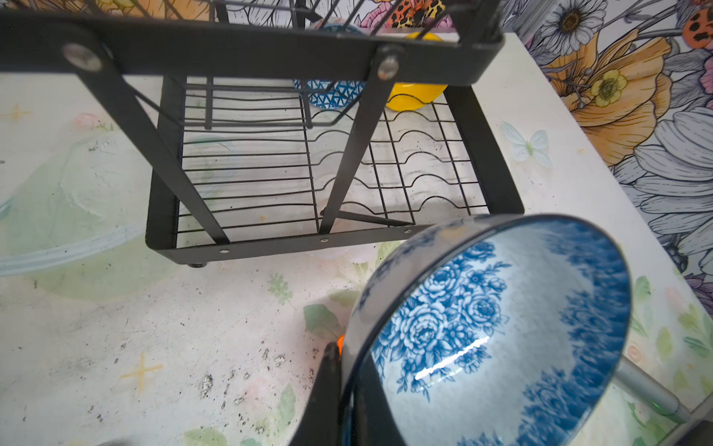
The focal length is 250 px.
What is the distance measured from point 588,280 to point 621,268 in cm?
1.2

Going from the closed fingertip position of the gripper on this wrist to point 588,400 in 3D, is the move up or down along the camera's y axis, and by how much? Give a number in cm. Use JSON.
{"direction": "down", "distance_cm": 2.5}

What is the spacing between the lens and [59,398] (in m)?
0.218

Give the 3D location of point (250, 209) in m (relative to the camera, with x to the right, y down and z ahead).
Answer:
(-0.120, -0.006, 0.310)

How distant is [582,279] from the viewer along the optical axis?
0.343 feet

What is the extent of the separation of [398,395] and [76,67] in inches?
6.73

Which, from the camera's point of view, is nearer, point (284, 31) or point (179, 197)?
point (284, 31)

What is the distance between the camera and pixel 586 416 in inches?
4.31

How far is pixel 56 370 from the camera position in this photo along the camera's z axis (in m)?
0.224

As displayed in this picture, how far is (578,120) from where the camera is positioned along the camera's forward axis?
1.911 ft

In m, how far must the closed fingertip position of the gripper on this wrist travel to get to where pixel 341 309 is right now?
0.206

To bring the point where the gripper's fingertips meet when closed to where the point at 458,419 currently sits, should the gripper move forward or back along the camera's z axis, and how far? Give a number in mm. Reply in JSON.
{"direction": "forward", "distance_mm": 29}

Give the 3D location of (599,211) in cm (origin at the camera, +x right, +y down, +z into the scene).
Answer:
(44.6, -0.5, 44.3)

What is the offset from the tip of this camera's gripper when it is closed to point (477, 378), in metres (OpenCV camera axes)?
(0.069, 0.029, 0.037)

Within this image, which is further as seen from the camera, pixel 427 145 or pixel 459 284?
pixel 427 145

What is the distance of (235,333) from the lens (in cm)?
26.3

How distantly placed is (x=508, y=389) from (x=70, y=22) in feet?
0.691

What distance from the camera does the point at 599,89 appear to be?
1.761ft

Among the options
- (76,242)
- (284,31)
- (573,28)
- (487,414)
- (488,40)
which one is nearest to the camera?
(284,31)

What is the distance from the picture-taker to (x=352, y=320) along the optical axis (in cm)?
8.6

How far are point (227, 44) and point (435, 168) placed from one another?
34.4 cm

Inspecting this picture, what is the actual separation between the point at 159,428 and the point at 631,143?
2.817ft

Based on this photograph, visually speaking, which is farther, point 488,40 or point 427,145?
point 427,145

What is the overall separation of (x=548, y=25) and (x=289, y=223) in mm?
761

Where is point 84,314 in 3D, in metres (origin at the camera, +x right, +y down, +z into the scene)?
(-0.254, 0.091, 0.242)

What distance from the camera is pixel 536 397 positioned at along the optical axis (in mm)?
120

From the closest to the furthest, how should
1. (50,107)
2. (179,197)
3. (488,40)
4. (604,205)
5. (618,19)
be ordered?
(488,40) < (179,197) < (50,107) < (604,205) < (618,19)
